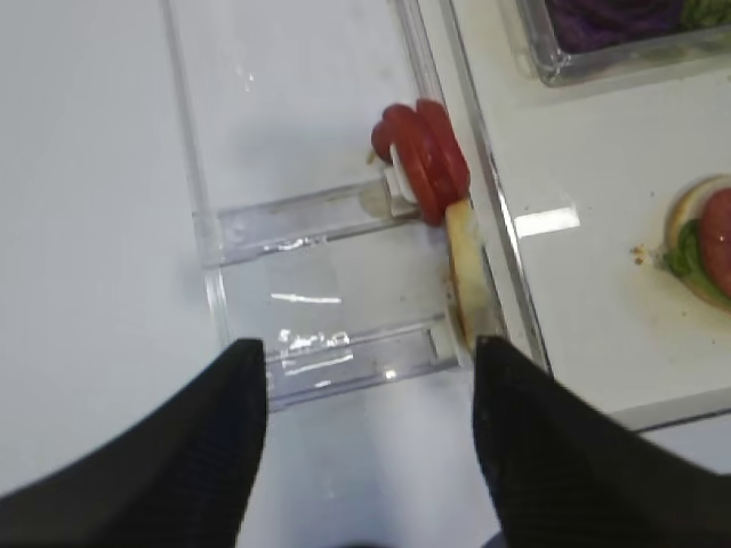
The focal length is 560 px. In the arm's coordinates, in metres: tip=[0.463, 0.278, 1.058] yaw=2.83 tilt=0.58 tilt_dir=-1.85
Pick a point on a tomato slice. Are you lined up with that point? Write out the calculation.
Tomato slice: at (432, 111)
Where the gripper would land: (373, 368)
Error right in the picture ≈ 0.037 m
Error up in the picture ≈ 0.152 m
Picture right, in the arm's axes = (cos(yaw), sin(yaw)) = (cos(2.83), sin(2.83)) = (-0.952, 0.307)
Picture up, in the arm's axes = (-sin(yaw), cos(yaw)) = (-0.307, -0.952)
Move = error right × picture right + error up × picture up = 0.037 × (-0.952, 0.307) + 0.152 × (-0.307, -0.952) = (-0.082, -0.133) m
New position = tip + move = (0.463, 0.278) + (-0.082, -0.133) = (0.381, 0.145) m
Distance to move = √((-0.082)² + (-0.133)²) = 0.156 m
Lined up (within 0.02 m)? 0.156 ≥ 0.02, so no
